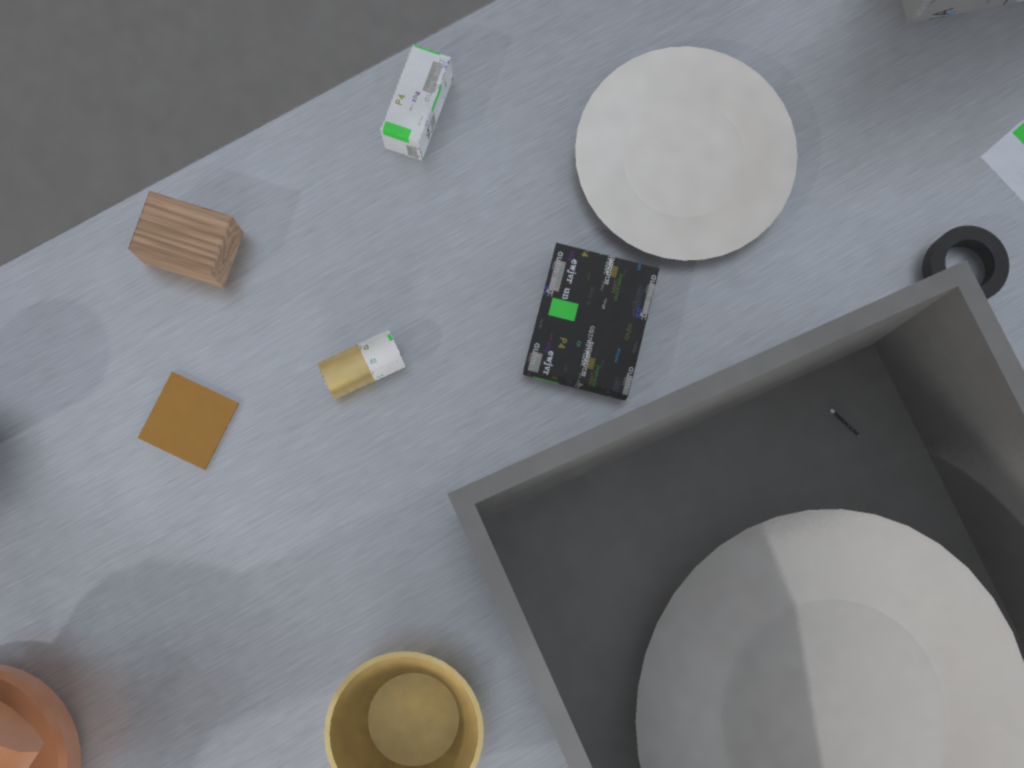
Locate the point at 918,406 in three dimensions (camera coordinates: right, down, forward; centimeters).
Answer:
(25.4, 1.4, 85.7)

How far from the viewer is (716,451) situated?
87.6 cm

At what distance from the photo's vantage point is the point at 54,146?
6.179ft

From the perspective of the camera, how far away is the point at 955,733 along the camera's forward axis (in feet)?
2.39

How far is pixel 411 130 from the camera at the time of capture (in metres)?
0.87

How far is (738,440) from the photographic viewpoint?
877 millimetres

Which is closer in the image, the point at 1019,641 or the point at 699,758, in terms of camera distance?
the point at 699,758

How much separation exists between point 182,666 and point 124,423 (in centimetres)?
15.9

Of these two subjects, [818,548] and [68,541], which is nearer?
[818,548]

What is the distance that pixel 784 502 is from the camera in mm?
871

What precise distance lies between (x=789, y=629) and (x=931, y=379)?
17.1 centimetres

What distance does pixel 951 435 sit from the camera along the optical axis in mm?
824

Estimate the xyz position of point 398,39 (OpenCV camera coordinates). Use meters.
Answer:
(-0.158, -0.480, 1.910)

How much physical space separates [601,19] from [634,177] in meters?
0.11

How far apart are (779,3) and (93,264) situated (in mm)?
488

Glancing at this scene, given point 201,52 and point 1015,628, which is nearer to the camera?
point 1015,628

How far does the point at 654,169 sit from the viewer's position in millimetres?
903
